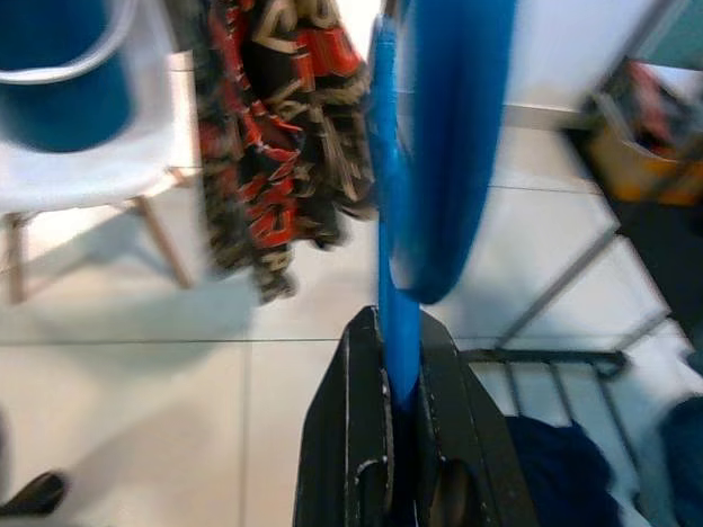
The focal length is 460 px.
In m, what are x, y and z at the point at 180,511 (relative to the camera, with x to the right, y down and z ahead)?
(-0.295, 0.429, 0.785)

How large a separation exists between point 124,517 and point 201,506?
12.5cm

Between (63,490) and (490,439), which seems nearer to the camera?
(490,439)

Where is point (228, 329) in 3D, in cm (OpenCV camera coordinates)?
(-26.0, 13.7, 95.7)

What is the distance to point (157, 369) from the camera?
2.910 ft

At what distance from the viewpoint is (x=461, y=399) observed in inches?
2.78

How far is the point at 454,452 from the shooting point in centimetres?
6.2

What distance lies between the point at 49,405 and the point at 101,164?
1.480 feet

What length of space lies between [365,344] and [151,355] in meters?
0.928

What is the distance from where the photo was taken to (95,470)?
0.794 meters

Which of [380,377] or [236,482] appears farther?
[236,482]

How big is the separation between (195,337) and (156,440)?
0.678 ft

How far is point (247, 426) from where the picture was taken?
86.3cm

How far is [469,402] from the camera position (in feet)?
0.232

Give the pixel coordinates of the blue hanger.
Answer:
(396,278)

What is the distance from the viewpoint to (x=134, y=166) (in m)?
0.762

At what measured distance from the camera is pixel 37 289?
0.928m
